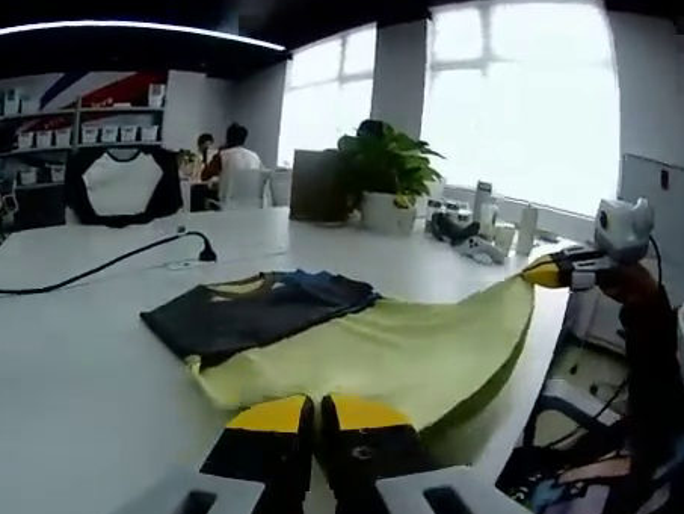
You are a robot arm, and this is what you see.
Q1. Check the photo: how much farther is pixel (124, 230) than pixel (399, 460)?
A) 45.8 cm
B) 29.7 cm
C) 109.0 cm
D) 70.6 cm
A1. D) 70.6 cm

Q2. Camera-to-pixel (338, 307) range?
A) 115.8 cm
B) 71.1 cm
C) 43.6 cm
D) 26.7 cm
A2. C) 43.6 cm

Q3. Okay, pixel (432, 11) versus pixel (326, 236): which one's closer to the camera?
A) pixel (432, 11)
B) pixel (326, 236)
A3. B) pixel (326, 236)

Q4. Tell me the distance from the camera to pixel (316, 73).
A) 201.6 cm
B) 362.9 cm
C) 1175.7 cm
D) 653.2 cm
A4. B) 362.9 cm

Q5. Guess how far pixel (311, 99) is from the lens.
A) 375.5 cm
B) 230.9 cm
C) 610.5 cm
D) 992.5 cm
A5. A) 375.5 cm

Q6. Any idea how far pixel (432, 11) is from pixel (124, 230)?
A) 882.6 cm
B) 627.6 cm
C) 446.3 cm
D) 317.4 cm
A6. D) 317.4 cm

